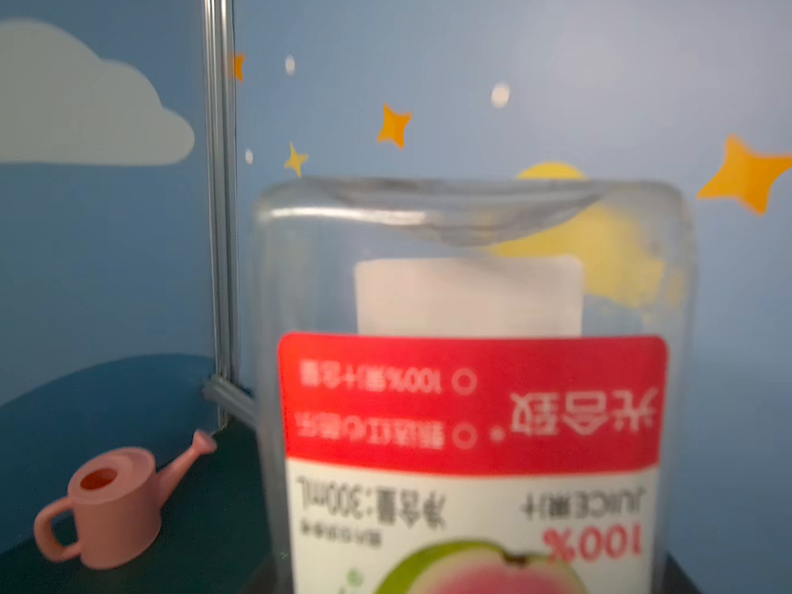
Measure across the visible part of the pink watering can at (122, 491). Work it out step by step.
True size: about 13.3 cm
Opposite edges: (88, 461), (160, 526)
Size in the image = sqrt((160 - 88)^2 + (526 - 461)^2) = 97 px
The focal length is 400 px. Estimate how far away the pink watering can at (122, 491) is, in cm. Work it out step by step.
Depth = focal length * true size / size in the image = 400 * 13.3 / 97 = 54.8 cm
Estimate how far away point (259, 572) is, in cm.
6.6
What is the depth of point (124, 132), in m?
0.580
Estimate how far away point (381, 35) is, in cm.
49.7
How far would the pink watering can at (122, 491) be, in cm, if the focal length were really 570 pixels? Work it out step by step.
Depth = focal length * true size / size in the image = 570 * 13.3 / 97 = 78.2 cm
